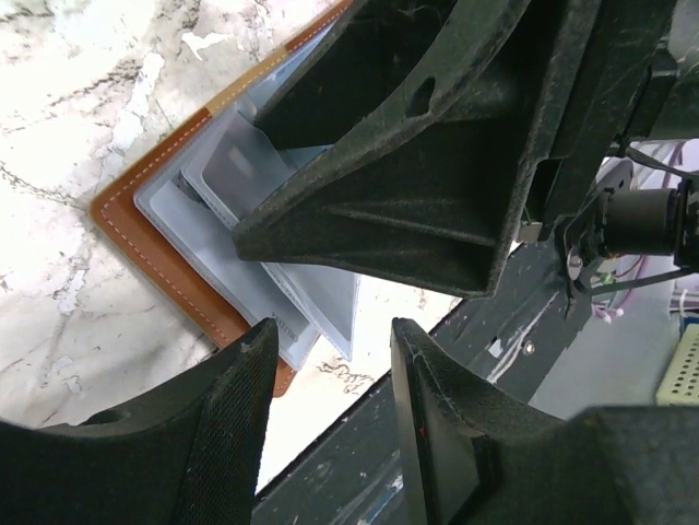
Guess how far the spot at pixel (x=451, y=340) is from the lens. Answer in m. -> 0.301
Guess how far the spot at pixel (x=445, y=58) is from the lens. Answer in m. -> 0.095
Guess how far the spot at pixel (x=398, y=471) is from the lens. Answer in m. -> 0.270
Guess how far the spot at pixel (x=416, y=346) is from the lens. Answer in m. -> 0.114
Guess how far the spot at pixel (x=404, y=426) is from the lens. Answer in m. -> 0.109
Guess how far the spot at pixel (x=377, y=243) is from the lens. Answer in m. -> 0.144
